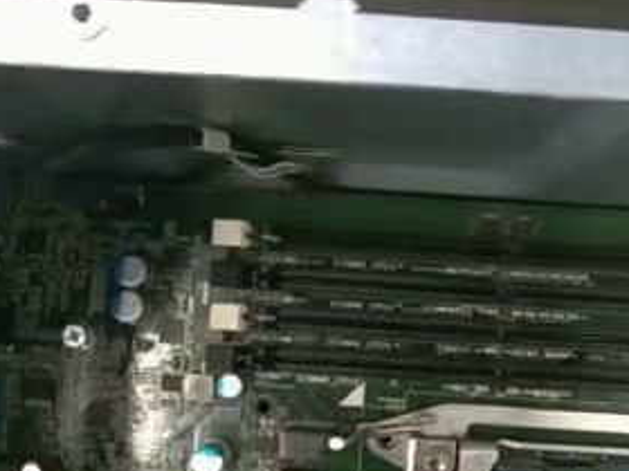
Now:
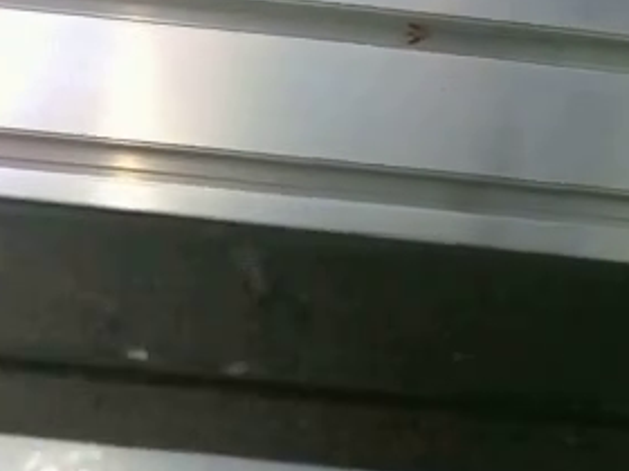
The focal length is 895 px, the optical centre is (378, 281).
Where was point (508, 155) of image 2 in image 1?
hidden
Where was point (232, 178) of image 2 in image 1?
hidden
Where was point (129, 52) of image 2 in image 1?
out of view
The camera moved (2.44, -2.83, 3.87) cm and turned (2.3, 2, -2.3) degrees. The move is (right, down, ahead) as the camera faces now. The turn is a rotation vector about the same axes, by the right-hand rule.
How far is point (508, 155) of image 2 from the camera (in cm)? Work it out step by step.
Match in image 1: hidden, so can't triangulate
Depth ≈ 22.5 cm
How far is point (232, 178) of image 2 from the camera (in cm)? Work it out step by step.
Match in image 1: hidden, so can't triangulate
Depth ≈ 22.3 cm
